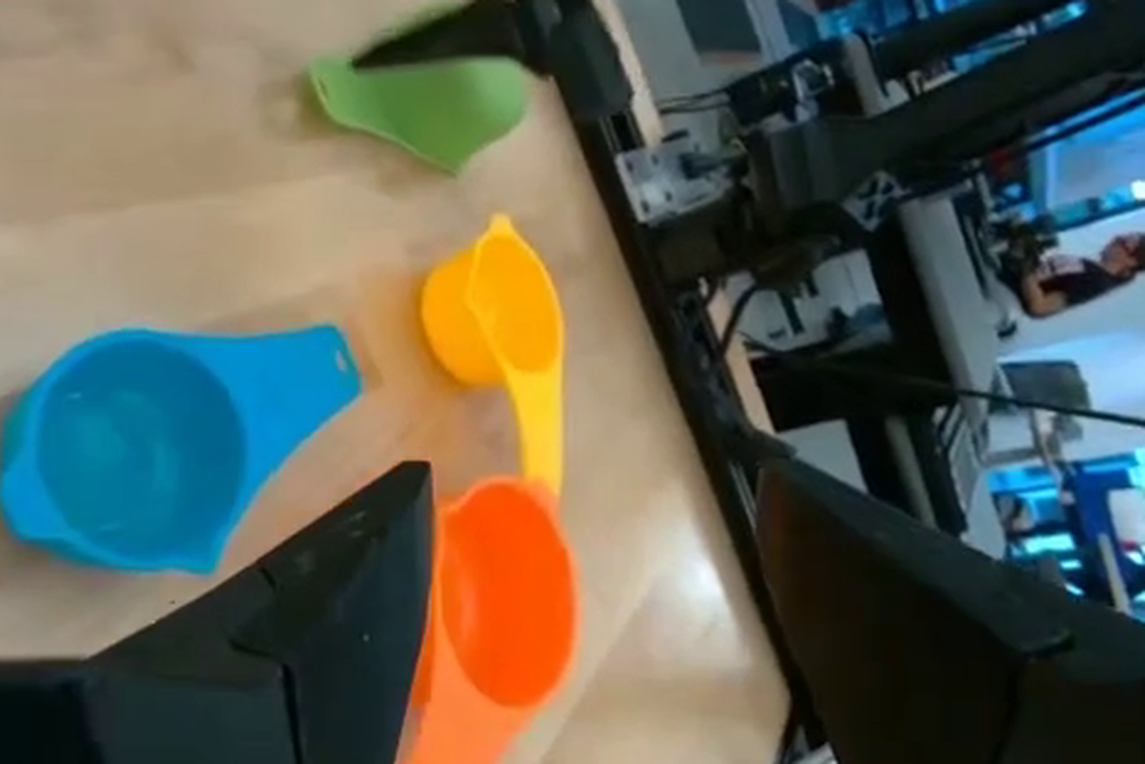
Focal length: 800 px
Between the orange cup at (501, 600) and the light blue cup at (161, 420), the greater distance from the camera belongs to the orange cup.
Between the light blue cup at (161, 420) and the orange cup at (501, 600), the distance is 16.3 centimeters.
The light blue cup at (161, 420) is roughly 8.3 centimeters across.
